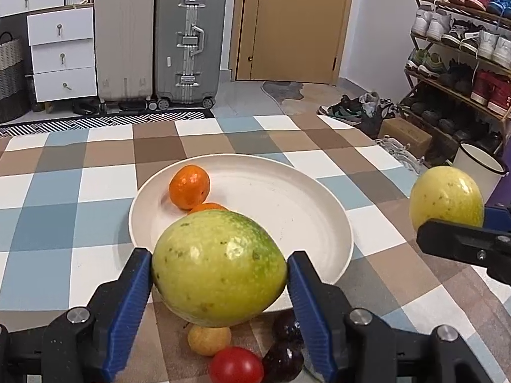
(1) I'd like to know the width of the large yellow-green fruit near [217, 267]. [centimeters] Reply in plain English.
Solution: To fit around the large yellow-green fruit near [217, 267], the fingers should spread 4.6 centimetres.
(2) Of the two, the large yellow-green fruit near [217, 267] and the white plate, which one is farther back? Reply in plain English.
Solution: Comparing the white plate and the large yellow-green fruit near [217, 267], the more distant object is the white plate.
